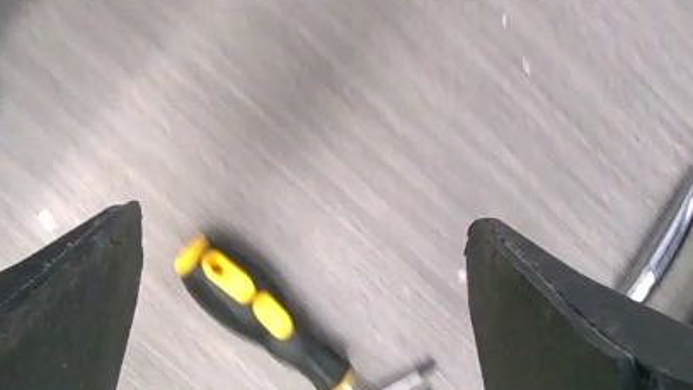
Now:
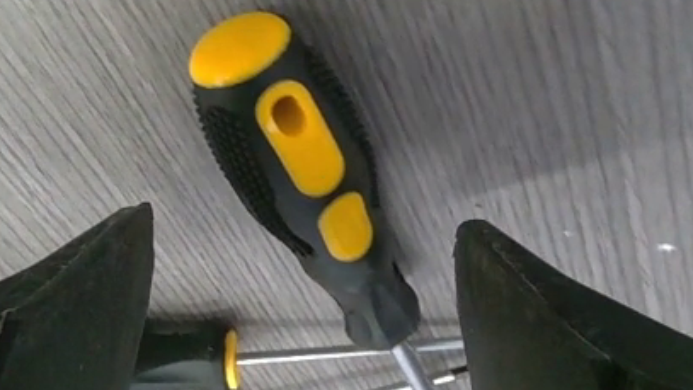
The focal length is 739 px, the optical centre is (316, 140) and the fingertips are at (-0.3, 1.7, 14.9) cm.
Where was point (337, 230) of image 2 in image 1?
[269, 320]
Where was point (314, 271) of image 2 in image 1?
[273, 352]
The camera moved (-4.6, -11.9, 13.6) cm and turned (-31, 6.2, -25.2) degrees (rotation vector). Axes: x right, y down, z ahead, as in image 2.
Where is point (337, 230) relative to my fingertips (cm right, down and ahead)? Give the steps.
Match in image 1: (269, 320)
Lens distortion: small
Without the rotation = (269, 320) rotated by (31, -6.2, 25.2) degrees = (202, -136)
Shift in y = -136 - 230 = -366 px
Pixels from centre = -136 - 140 = -276 px
Depth = (focal length * move down - pixels from centre * move ahead) / shift = (739 * (-11.9) - (-276) * 13.6) / (-366) = (-8794.1 - (-3753.6)) / (-366) = -5040.5 / (-366) = 13.8 cm
Right of the camera = (x - centre x) * depth / focal length = (337 - 316) * 13.8 / 739 = 0.4 cm
Down from the camera = (y - centre y) * depth / focal length = (230 - 140) * 13.8 / 739 = 1.7 cm
Offset = (right, down, depth) - fingertips = (0.4, 1.7, 13.8) - (-0.3, 1.7, 14.9) = (0.7, 0.0, -1.1) cm
Between the fingers? yes
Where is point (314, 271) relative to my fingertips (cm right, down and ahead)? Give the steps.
Match in image 1: (273, 352)
Lens distortion: small
Without the rotation = (273, 352) rotated by (31, -6.2, 25.2) degrees = (194, -103)
Shift in y = -103 - 271 = -374 px
Pixels from centre = -103 - 140 = -243 px
Depth = (focal length * move down - pixels from centre * move ahead) / shift = (739 * (-11.9) - (-243) * 13.6) / (-374) = (-8794.1 - (-3304.8)) / (-374) = -5489.3 / (-374) = 14.7 cm
Right of the camera = (x - centre x) * depth / focal length = (314 - 316) * 14.7 / 739 = 0.0 cm
Down from the camera = (y - centre y) * depth / focal length = (271 - 140) * 14.7 / 739 = 2.6 cm
Offset = (right, down, depth) - fingertips = (0.0, 2.6, 14.7) - (-0.3, 1.7, 14.9) = (0.3, 0.9, -0.2) cm
Between the fingers? yes
